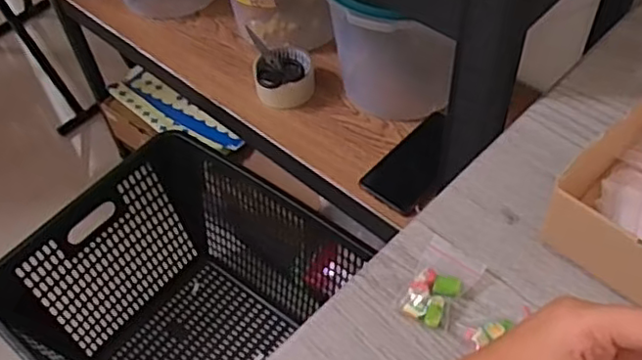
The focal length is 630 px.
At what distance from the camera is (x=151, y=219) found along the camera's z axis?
1.233 m

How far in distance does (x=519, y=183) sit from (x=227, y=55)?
0.685 metres

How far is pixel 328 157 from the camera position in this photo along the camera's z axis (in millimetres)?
876

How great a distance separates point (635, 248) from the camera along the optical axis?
1.188 feet

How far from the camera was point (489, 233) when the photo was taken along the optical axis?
437 millimetres

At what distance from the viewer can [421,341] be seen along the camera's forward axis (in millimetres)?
391

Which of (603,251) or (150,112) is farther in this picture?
(150,112)

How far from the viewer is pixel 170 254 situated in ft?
4.299

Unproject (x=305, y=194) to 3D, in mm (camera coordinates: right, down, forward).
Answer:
(-28, 26, 1155)

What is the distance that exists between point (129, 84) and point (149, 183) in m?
0.335

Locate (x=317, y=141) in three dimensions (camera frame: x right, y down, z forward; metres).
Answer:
(-0.005, -0.055, 0.895)

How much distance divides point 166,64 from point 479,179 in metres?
0.699

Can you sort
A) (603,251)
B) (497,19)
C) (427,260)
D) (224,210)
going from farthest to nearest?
(224,210) → (497,19) → (427,260) → (603,251)

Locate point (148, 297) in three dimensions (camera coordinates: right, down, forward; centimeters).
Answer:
(-35.2, 24.0, 129.2)

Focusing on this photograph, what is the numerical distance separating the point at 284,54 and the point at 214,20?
0.205 meters

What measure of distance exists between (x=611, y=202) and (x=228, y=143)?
0.914 meters

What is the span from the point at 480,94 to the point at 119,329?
971 mm

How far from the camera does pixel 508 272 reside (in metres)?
0.417

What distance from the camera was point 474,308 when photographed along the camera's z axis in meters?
0.404

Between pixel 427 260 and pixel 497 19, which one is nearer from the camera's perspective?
pixel 427 260

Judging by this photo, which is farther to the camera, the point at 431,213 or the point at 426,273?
the point at 431,213

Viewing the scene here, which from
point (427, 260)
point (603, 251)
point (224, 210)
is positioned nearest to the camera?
point (603, 251)

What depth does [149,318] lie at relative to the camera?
1.285 metres
